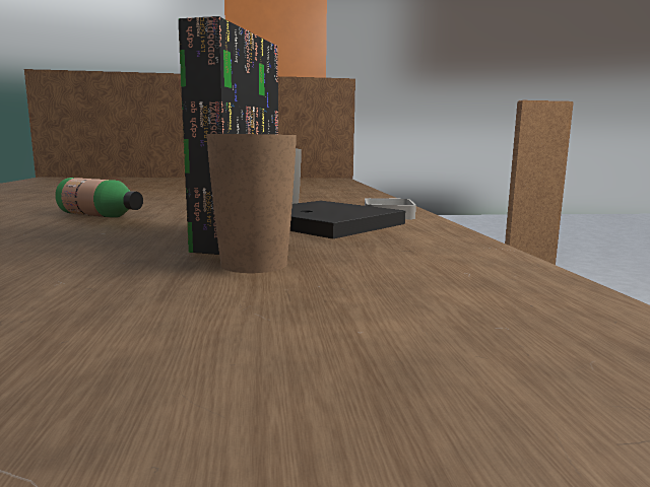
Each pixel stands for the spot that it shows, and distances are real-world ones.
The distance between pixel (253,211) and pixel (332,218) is 24 cm.
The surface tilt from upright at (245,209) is 4 degrees.
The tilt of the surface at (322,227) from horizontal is 90 degrees.
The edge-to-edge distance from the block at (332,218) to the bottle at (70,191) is 18 cm.
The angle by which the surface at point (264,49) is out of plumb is 0 degrees.
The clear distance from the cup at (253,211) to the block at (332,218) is 13 cm.
